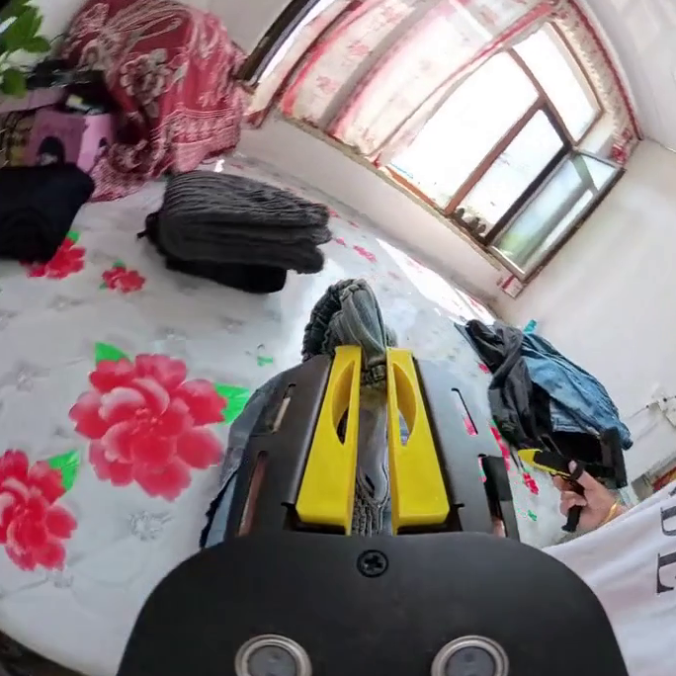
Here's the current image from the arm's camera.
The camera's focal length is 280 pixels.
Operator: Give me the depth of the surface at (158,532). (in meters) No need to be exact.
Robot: 0.21 m.
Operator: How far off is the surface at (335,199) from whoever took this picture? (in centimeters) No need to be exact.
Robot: 174 cm.
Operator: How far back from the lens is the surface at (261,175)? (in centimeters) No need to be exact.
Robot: Approximately 139 cm.
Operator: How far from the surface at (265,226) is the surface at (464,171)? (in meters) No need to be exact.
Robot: That's roughly 2.17 m.
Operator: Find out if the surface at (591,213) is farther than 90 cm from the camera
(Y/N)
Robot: Y
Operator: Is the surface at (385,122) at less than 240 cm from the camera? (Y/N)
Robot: Y
